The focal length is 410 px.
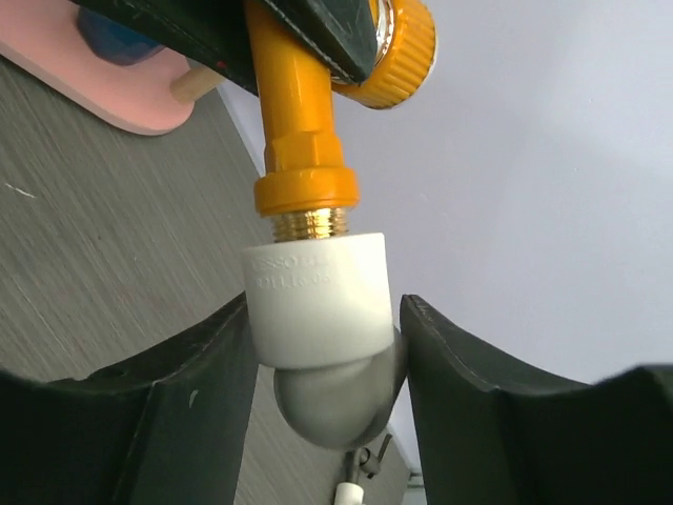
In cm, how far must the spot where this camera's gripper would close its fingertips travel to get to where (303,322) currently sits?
5.1

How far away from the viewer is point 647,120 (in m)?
0.47

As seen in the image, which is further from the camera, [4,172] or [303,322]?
[4,172]

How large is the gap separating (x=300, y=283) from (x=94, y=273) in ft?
1.16

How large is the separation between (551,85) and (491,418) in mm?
537

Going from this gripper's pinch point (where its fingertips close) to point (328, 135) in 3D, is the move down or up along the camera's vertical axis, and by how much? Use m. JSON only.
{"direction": "up", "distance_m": 0.047}

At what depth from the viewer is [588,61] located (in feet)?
1.54

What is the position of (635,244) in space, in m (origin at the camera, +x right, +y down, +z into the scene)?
(0.381, -0.010, 0.522)

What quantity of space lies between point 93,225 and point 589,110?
56.1 cm

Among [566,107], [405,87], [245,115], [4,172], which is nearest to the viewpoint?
[405,87]

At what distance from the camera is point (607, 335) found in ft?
1.89

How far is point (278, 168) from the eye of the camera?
0.10m

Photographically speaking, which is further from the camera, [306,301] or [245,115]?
[245,115]

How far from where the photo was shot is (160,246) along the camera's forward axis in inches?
17.52

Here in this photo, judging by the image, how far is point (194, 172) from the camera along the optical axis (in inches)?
20.37

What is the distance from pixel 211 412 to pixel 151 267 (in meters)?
0.38

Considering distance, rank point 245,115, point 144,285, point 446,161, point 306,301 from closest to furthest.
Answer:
point 306,301
point 144,285
point 446,161
point 245,115

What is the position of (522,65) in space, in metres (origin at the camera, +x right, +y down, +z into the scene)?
(0.222, -0.225, 0.493)

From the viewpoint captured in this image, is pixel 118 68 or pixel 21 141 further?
pixel 118 68

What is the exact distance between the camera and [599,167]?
0.51 m

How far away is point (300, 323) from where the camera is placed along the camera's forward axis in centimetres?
9.9

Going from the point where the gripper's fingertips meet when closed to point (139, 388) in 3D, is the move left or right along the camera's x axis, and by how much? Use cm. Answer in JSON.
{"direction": "left", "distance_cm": 2.7}

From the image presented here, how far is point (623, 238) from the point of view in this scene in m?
0.52

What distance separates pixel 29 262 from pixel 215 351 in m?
0.33

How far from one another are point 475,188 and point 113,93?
45.2 cm

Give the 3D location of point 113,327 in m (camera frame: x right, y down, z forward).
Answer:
(-0.208, 0.070, 0.378)

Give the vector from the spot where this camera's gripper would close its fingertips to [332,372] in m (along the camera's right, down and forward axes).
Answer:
(0.001, 0.012, -0.048)
